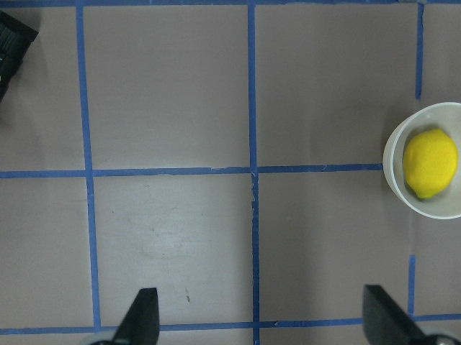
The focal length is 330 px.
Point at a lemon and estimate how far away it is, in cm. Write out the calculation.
Position in the image: (431, 151)
Edges: (413, 137), (446, 186)
Apparent span = √((446 - 413)² + (186 - 137)²) = 59 px
True span ≈ 7.8 cm
Distance from the camera = focal length × true span / apparent span = 330 × 7.8 / 59 = 43.6 cm
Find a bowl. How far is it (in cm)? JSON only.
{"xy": [441, 115], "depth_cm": 45.4}
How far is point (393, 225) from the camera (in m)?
0.508
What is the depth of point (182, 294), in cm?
50.6
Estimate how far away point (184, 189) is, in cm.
49.1
